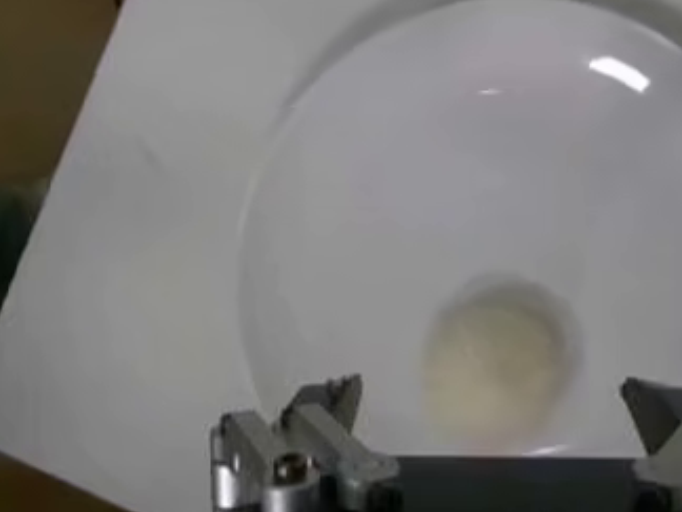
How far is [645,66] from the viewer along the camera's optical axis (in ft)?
1.14

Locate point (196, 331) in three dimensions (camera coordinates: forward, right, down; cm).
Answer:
(43.3, -8.3, 4.4)

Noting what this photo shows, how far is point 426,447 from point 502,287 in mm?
106

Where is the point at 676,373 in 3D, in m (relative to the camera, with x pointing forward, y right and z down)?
(0.379, 0.196, 0.070)

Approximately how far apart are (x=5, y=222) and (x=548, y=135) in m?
0.98

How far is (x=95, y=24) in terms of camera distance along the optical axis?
1.19 m

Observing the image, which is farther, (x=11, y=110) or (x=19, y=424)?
(x=11, y=110)

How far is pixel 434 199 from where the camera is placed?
1.280 feet

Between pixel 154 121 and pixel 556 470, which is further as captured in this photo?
pixel 154 121

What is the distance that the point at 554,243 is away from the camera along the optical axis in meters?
0.38

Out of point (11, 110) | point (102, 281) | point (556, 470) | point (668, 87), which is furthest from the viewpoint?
point (11, 110)

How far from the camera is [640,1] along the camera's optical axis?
0.36 meters

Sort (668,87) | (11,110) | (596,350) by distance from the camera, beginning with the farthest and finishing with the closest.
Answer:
(11,110)
(596,350)
(668,87)

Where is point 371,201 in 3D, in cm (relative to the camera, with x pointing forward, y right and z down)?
(39.5, 1.9, -3.1)

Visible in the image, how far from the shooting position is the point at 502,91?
0.37m

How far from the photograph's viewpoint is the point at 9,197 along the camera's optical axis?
118.3 centimetres

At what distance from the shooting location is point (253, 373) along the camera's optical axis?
1.321ft

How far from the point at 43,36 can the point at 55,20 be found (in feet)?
0.12

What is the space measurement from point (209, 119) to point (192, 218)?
0.06m

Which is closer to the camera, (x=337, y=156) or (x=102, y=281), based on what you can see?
(x=337, y=156)

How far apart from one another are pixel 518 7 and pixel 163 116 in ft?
0.69

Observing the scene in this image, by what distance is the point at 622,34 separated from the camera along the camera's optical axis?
1.129 feet
